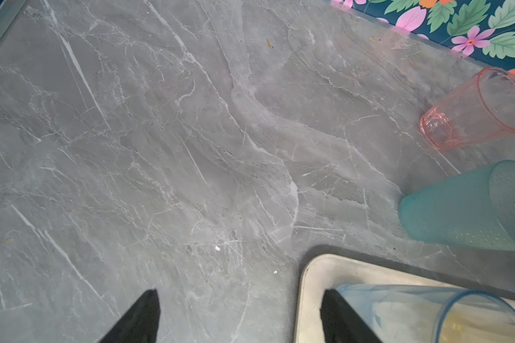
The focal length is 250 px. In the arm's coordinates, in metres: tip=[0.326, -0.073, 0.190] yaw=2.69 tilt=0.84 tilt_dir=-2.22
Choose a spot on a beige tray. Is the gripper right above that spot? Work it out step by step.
Beige tray: at (331, 270)
Where the gripper would land: (205, 278)
Error right in the image ~ 0.145 m
Error up in the image ~ 0.005 m
Image right, in the arm's axes = (cos(yaw), sin(yaw)) = (cos(2.69), sin(2.69)) = (-0.900, 0.436)
Image up, in the arm's axes = (-sin(yaw), cos(yaw)) = (-0.436, -0.900)
Move = error right * image right + error up * image up = 0.145 * (-0.900, 0.436) + 0.005 * (-0.436, -0.900) = (-0.133, 0.059) m
Target = tip + move = (0.326, -0.073) + (-0.133, 0.059) = (0.193, -0.014) m
Length of the move = sqrt((-0.133)**2 + 0.059**2) = 0.145 m
Lined up (within 0.02 m)? 0.145 >= 0.02, so no
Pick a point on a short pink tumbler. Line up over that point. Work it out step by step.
Short pink tumbler: at (486, 110)
Where the gripper would land: (205, 278)
Error right in the image ~ 0.313 m
Error up in the image ~ 0.168 m
Image right, in the arm's axes = (cos(yaw), sin(yaw)) = (cos(2.69), sin(2.69)) = (-0.900, 0.436)
Image up, in the arm's axes = (-sin(yaw), cos(yaw)) = (-0.436, -0.900)
Move = error right * image right + error up * image up = 0.313 * (-0.900, 0.436) + 0.168 * (-0.436, -0.900) = (-0.355, -0.015) m
Target = tip + move = (0.326, -0.073) + (-0.355, -0.015) = (-0.029, -0.088) m
Length of the move = sqrt((-0.355)**2 + (-0.015)**2) = 0.355 m
Already lined up (within 0.02 m)? 0.355 >= 0.02, so no
